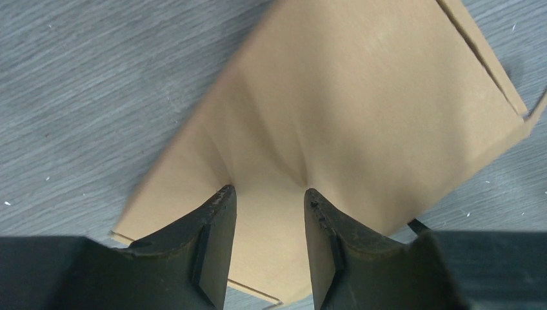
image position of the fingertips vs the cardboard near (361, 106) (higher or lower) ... Lower.
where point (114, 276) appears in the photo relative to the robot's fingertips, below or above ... Below.
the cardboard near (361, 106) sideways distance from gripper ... 5.0cm to the right.
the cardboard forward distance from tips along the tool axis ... 3.5cm.
